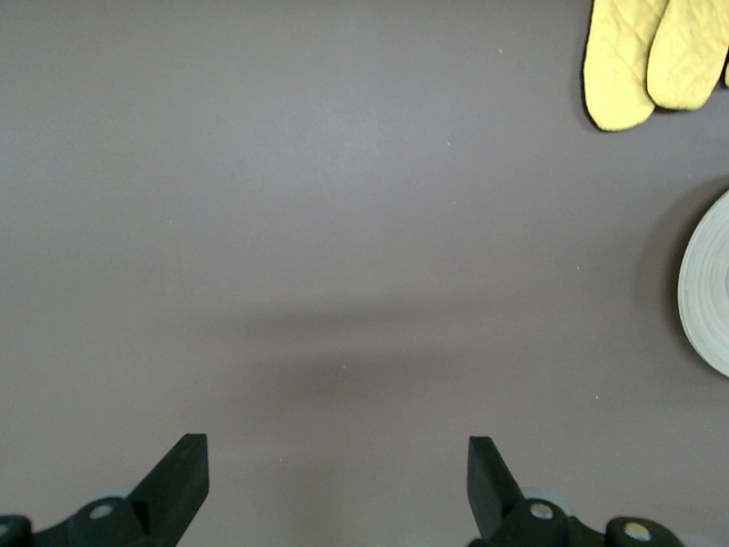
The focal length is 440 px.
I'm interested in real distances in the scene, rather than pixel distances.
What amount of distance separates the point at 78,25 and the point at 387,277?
0.487 m

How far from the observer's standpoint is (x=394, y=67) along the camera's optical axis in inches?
21.57

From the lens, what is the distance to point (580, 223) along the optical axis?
587 mm

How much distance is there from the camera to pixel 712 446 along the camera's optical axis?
2.121 feet

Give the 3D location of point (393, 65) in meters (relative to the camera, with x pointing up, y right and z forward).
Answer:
(0.265, 0.032, 0.547)

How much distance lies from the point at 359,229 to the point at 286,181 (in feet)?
0.366

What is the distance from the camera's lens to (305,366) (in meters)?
0.604

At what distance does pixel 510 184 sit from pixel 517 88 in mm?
119

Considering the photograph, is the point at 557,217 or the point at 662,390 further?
the point at 662,390

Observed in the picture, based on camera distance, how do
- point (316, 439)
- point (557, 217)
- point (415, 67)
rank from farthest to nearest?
point (316, 439) → point (557, 217) → point (415, 67)

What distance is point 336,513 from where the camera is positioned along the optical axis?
2.109 feet

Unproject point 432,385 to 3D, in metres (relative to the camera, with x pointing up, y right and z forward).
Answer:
(-0.150, 0.090, 0.616)

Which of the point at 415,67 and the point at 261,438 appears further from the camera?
the point at 261,438

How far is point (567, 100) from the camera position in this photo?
1.841ft

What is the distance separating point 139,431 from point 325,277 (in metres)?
0.341

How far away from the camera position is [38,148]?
1.800 ft

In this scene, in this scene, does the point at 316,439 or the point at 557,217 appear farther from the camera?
the point at 316,439

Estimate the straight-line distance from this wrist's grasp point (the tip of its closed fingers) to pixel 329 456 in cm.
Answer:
50.3

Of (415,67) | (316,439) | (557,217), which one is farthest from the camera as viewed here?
(316,439)

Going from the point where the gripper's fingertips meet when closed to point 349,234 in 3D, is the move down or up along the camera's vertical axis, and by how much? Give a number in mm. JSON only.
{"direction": "up", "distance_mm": 120}

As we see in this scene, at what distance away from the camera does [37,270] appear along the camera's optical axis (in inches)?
22.55

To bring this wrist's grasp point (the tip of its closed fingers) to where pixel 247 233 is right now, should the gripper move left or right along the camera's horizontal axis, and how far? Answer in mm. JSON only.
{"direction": "left", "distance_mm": 146}

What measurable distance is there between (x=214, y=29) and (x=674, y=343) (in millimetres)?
742

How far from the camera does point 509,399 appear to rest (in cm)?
62.3

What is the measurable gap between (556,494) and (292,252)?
0.523m

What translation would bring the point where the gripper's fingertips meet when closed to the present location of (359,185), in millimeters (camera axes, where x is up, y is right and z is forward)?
(182, -1, 405)

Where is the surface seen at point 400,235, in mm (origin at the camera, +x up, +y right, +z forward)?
(57, 42, 581)
